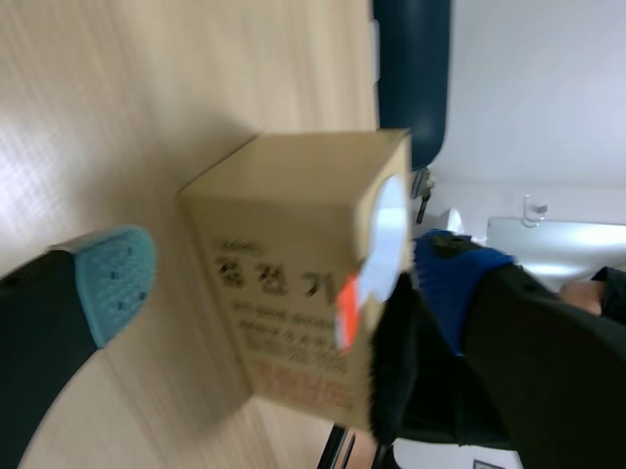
> Is point <227, 57> further back in the scene than point <551, 121>?
Nope
> Is point <525, 46> or point <271, 128> the nearer one?
Measured from the camera, the closer of point <525, 46> and point <271, 128> is point <271, 128>.
> Which one is deeper in the image, point <22, 116> or point <470, 164>?
Between point <470, 164> and point <22, 116>, the more distant from the lens is point <470, 164>.
> Can you tell how far point <524, 357> is from the camera?
Point <524, 357> has a depth from the camera of 0.077 meters.
> How long would a straight line from point <470, 164> to point <22, 116> be?
The segment joining point <470, 164> and point <22, 116> has a length of 2.462 meters.
